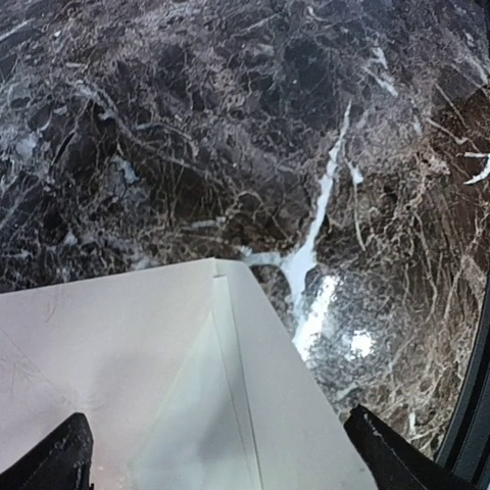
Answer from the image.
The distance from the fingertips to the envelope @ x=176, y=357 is 4cm.
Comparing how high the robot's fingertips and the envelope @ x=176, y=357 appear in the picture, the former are lower.
